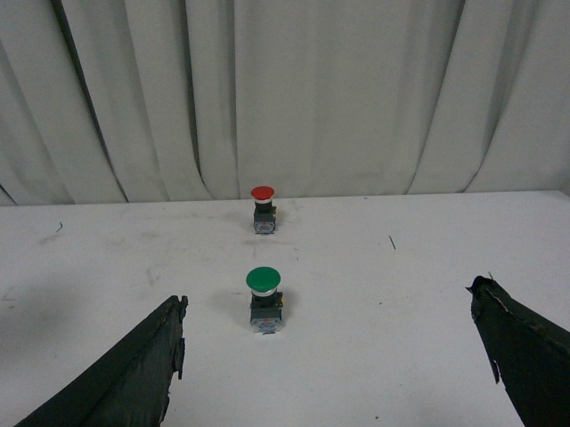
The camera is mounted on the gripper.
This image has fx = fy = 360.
Question: How wide is the green-capped button @ x=262, y=279 where the fingers would close on it in centimetres? Round it. Just the number.
Answer: 4

Question: So which is further, the red-capped button @ x=262, y=193 or the green-capped button @ x=262, y=279?
Answer: red-capped button

